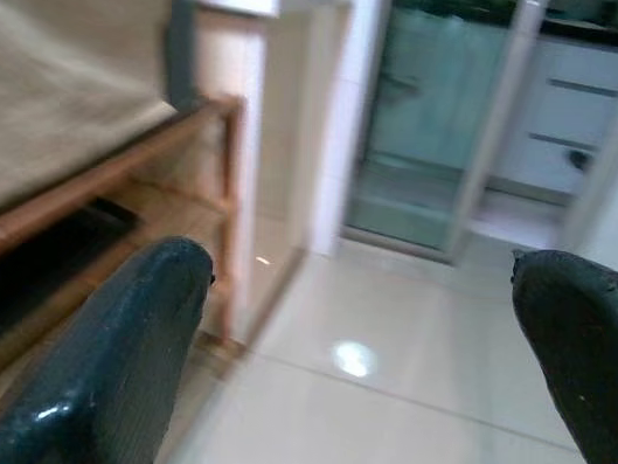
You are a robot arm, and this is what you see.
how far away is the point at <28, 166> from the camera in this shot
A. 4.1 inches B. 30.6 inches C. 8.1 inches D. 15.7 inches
D.

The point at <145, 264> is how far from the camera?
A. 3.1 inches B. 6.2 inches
A.

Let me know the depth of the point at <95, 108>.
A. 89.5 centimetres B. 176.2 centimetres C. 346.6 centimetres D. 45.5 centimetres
D.

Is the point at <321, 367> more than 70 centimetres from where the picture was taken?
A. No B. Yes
B.

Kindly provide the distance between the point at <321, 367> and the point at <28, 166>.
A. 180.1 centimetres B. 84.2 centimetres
B.

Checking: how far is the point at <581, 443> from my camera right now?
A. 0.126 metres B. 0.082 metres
B.

